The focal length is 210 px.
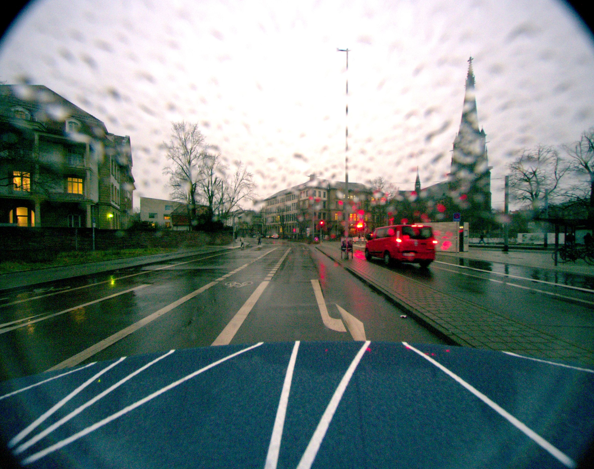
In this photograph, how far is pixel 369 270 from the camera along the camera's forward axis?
29.1ft

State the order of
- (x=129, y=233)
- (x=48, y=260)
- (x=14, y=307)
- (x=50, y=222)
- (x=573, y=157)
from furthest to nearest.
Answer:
(x=573, y=157)
(x=50, y=222)
(x=129, y=233)
(x=48, y=260)
(x=14, y=307)

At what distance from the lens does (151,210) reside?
251ft

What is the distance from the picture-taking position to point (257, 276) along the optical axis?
28.7 feet

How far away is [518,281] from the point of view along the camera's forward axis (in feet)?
25.5

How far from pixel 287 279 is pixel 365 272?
3.15 m

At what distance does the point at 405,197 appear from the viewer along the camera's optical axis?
71222mm

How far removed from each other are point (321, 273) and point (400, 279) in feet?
10.7

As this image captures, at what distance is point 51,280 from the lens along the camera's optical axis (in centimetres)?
824

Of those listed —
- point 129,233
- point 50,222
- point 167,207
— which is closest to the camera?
point 129,233

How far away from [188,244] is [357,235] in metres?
54.7

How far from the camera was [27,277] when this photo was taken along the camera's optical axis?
8568mm

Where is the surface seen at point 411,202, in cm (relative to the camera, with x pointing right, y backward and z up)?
(3808, -7001, 1157)

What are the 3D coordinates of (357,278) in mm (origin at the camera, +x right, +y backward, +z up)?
(2083, -7363, -1480)

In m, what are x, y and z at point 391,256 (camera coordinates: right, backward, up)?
(4.28, -9.61, -0.91)

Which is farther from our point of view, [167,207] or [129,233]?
[167,207]

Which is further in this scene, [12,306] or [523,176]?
[523,176]

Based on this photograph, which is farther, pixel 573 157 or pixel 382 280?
pixel 573 157

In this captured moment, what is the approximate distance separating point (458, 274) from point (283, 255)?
15352 mm

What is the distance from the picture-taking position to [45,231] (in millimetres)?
19370

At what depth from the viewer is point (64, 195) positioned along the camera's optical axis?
92.8 ft

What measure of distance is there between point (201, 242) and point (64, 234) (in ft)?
46.1

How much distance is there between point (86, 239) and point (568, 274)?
35247mm
